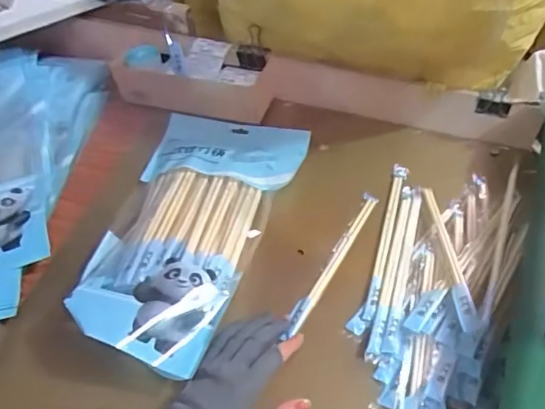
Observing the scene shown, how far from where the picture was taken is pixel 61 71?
0.73m

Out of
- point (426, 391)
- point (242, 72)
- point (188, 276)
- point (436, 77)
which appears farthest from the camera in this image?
point (242, 72)

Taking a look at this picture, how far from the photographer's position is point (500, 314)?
0.47 metres

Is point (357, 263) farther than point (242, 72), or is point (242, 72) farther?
point (242, 72)

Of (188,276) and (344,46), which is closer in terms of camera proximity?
(188,276)

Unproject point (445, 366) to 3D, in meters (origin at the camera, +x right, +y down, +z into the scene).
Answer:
(0.166, 0.155, 0.457)

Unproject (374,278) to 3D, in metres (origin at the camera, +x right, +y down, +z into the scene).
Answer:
(0.113, 0.081, 0.535)

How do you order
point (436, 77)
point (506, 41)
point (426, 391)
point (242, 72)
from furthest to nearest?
point (242, 72), point (436, 77), point (506, 41), point (426, 391)

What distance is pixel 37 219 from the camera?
591mm

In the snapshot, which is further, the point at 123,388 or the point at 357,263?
the point at 357,263

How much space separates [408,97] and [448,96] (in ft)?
0.17

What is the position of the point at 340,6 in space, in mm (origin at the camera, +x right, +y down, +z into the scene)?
(75, -213, 537)

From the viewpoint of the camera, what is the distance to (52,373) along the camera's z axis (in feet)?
1.70

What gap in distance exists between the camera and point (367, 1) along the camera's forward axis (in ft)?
1.66

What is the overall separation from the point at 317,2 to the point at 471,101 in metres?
0.23

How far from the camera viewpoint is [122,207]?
2.040 ft

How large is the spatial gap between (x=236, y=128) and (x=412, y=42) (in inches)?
9.88

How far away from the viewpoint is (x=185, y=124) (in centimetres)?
68.3

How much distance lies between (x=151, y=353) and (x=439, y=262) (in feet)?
1.00

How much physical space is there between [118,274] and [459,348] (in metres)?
0.34

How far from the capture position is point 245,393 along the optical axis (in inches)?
17.38

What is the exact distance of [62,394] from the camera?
50.5 centimetres

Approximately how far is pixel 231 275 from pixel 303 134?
8.25 inches
